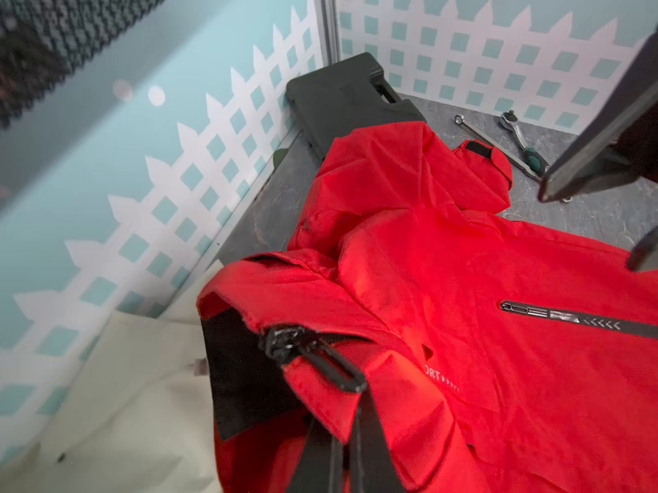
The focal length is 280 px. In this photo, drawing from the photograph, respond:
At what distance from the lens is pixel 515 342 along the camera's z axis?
331mm

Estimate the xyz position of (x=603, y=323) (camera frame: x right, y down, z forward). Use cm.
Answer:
(34.2, 9.0, 32.5)

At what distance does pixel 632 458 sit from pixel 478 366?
16.1 cm

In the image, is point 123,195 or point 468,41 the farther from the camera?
point 468,41

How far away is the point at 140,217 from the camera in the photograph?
14.81 inches

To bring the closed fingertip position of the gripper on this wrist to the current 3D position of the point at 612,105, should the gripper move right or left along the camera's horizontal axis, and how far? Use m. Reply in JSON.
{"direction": "right", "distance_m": 0.119}

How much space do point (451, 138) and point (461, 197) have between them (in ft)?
0.551

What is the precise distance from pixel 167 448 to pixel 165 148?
32.8 centimetres

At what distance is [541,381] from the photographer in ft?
1.016

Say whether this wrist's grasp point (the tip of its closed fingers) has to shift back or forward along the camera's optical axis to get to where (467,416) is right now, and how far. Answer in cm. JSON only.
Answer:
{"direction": "forward", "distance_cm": 20.3}

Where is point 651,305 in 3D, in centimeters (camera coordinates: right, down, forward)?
(40.6, 7.0, 32.2)

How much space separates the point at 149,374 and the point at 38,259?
0.512 feet

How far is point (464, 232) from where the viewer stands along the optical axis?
1.256 ft

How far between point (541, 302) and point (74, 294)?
568 millimetres

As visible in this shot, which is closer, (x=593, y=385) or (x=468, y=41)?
(x=593, y=385)

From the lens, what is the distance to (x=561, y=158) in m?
0.118

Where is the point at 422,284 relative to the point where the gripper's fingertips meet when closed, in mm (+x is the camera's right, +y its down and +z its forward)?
(119, -1, 263)

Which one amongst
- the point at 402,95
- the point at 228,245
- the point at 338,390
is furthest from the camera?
the point at 402,95

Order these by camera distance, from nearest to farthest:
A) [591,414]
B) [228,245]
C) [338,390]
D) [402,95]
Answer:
1. [338,390]
2. [591,414]
3. [228,245]
4. [402,95]

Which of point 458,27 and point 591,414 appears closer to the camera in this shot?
point 591,414

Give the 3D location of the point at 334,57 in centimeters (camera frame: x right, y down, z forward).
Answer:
(1.6, -40.8, 62.4)

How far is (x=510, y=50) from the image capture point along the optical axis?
1.530 feet

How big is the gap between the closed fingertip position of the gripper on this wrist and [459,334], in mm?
297

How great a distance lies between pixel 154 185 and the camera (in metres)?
0.379

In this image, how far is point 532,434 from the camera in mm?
290

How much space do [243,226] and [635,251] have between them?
468mm

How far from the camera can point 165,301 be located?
0.453m
